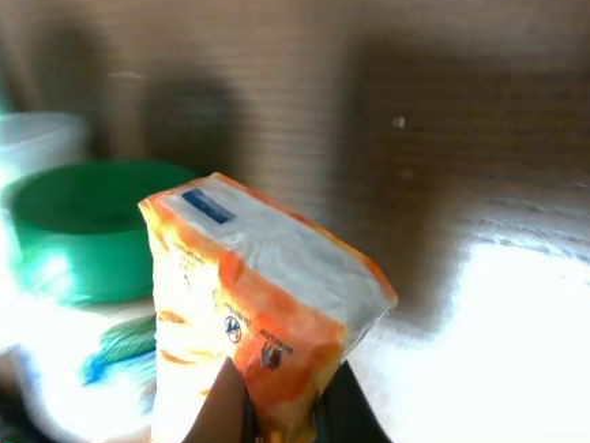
the surface at [570, 66] distance from viewpoint (inches):
3.5
dist the surface at [477, 166] to the surface at [417, 130] (inches):
0.7
the surface at [428, 8] distance to camera (inches):
4.0
the surface at [82, 75] depth (from camera) (inches):
7.5
depth to the surface at [477, 166] (inches):
4.2
